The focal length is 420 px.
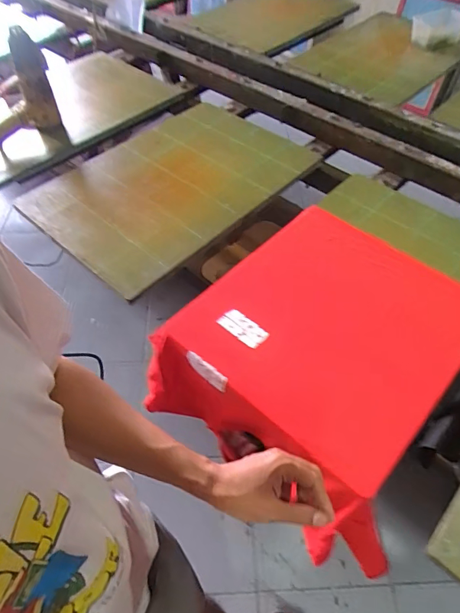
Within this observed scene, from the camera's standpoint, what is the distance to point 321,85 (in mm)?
1138

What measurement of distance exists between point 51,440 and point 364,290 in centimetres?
65.4

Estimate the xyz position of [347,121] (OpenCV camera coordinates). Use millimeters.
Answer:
(289, -455, 1033)

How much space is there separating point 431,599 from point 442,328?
1.001 meters

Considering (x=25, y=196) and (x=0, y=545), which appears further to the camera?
(x=25, y=196)

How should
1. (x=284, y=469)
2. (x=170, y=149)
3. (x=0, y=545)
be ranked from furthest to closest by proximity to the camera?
(x=170, y=149)
(x=284, y=469)
(x=0, y=545)

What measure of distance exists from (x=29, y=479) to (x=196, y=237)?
62.8 centimetres

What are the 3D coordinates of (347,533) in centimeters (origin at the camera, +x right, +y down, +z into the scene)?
(18.5, 35.8, 66.0)

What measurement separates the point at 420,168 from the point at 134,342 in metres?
1.248

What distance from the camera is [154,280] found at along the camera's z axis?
77.1cm

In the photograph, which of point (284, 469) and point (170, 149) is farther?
point (170, 149)

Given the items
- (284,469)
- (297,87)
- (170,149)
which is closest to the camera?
(284,469)

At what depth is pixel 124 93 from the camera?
46.57 inches

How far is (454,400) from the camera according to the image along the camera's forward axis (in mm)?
1207

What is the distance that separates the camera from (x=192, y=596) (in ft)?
2.387

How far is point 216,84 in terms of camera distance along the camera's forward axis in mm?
1221

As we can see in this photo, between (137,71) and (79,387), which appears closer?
(79,387)

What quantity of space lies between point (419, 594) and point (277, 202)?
4.702ft

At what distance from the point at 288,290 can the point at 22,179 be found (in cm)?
66.1

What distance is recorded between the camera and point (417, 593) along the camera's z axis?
125.7 cm

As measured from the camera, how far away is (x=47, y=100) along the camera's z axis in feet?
3.334

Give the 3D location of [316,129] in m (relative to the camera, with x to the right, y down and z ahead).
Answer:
(0.221, -0.453, 1.073)

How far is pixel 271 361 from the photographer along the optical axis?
2.555ft
